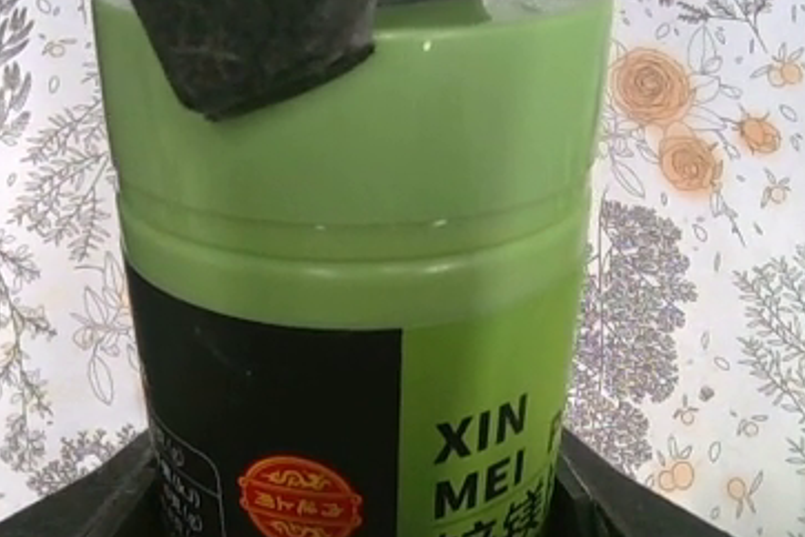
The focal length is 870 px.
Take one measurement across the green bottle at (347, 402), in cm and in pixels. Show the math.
True span: about 4.4 cm
Edges: (151, 420), (566, 382)
Span in pixels = sqrt((566 - 151)^2 + (420 - 382)^2) = 417 px
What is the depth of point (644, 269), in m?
0.385
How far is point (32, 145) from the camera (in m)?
0.375
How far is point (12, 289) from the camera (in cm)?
35.9
